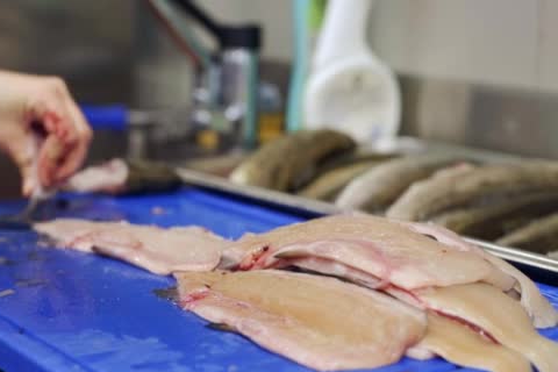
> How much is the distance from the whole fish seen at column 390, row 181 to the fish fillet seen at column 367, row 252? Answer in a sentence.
I get 0.4 meters.
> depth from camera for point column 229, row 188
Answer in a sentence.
Point column 229, row 188 sits about 1.6 meters away.
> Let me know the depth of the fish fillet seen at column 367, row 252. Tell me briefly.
Estimated at 1.2 meters.
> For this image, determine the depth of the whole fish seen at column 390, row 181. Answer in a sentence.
The whole fish seen at column 390, row 181 sits about 1.6 meters away.
